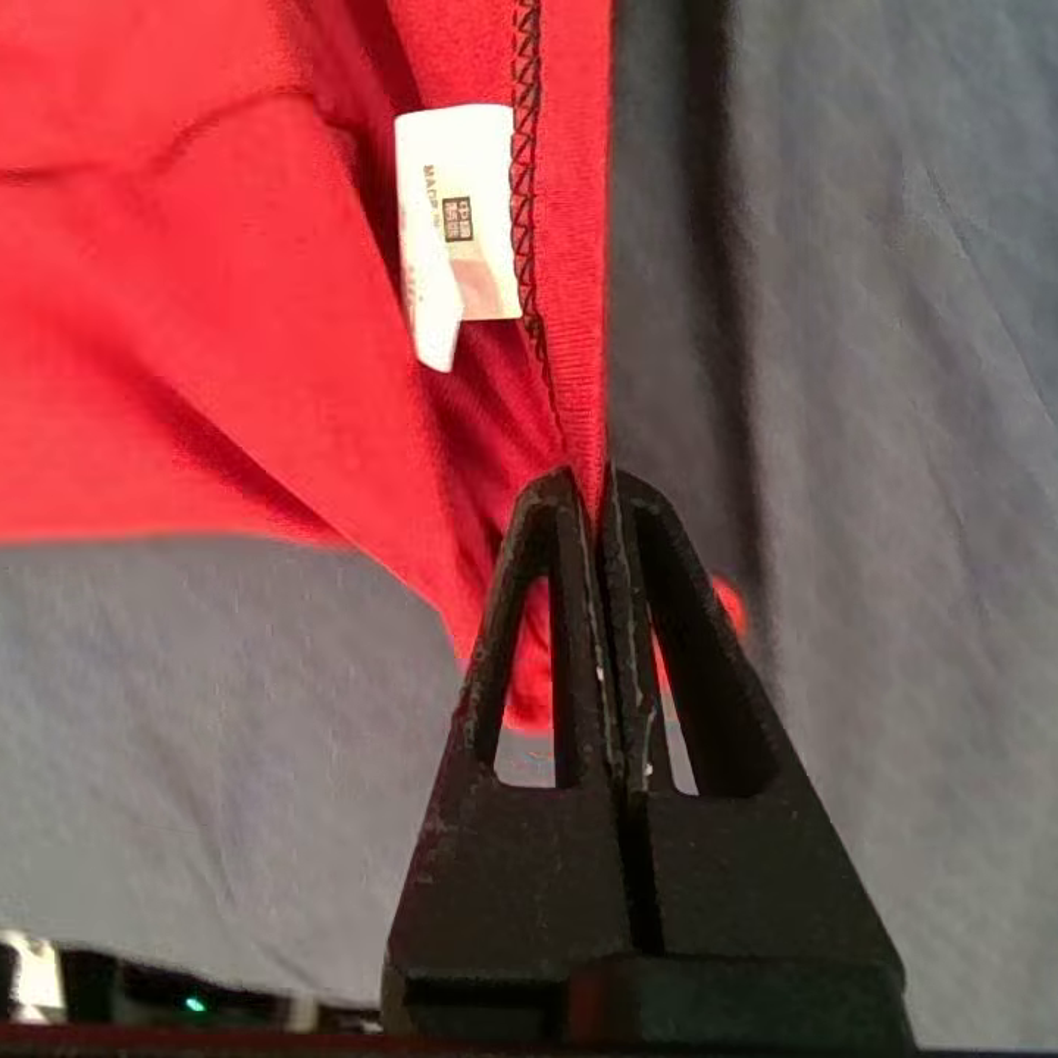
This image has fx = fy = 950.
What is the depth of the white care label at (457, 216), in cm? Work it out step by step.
Real span: about 2.7 cm
Endpoints: (452, 108), (462, 321)
Span in pixels = sqrt((462 - 452)^2 + (321 - 108)^2) = 213 px
Depth = focal length * real span / span in pixels = 950 * 2.7 / 213 = 12.0 cm
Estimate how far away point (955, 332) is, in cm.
13.9
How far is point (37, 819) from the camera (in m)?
0.21
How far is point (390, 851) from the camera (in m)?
0.19
